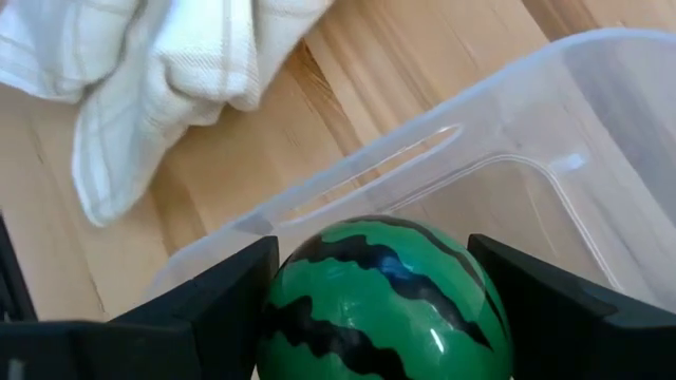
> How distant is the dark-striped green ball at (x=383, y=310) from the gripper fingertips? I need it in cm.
4.3 centimeters
